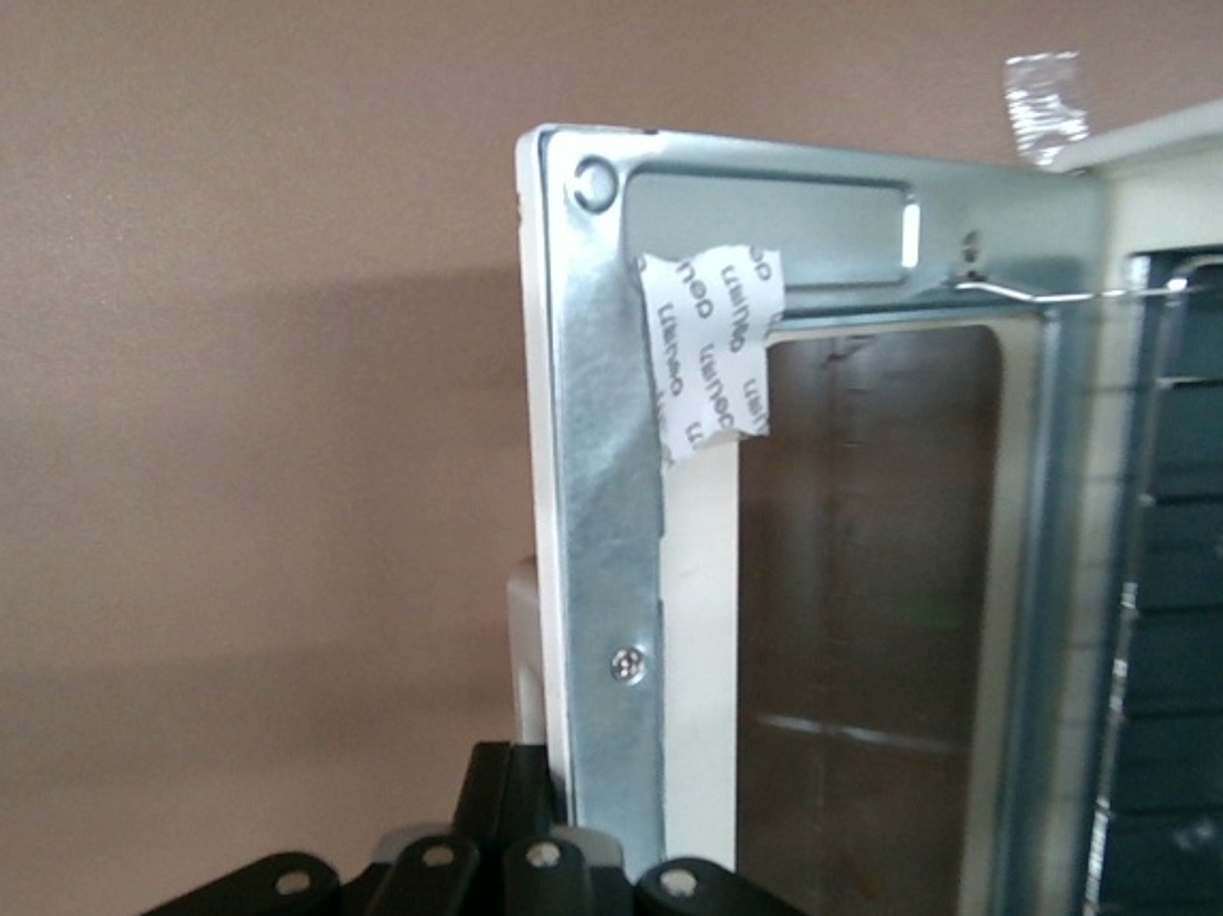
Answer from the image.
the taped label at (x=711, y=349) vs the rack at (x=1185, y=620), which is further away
the rack

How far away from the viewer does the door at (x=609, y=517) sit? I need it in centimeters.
13.0 cm

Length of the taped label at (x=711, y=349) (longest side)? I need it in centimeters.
3.0 cm

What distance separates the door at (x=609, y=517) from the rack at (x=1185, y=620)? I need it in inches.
5.3 in

